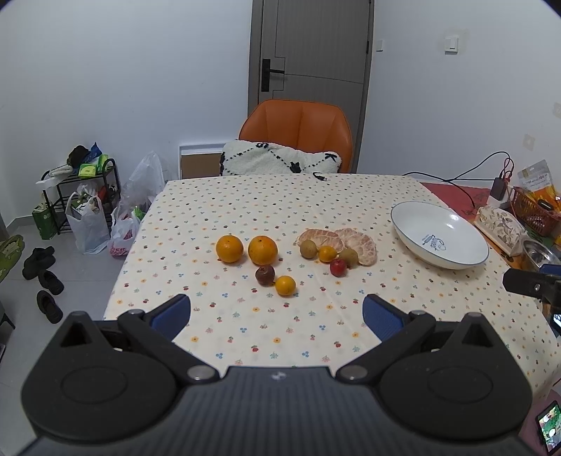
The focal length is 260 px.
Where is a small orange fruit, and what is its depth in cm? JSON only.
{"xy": [285, 285], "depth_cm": 30.9}
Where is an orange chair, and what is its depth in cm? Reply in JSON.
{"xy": [298, 130], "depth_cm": 105.4}
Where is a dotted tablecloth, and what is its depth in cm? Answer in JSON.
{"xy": [316, 207], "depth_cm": 51.6}
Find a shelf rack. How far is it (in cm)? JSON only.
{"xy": [62, 199], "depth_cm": 155.4}
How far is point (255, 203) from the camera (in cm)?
51.5
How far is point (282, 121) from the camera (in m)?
1.037
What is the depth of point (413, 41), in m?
1.056
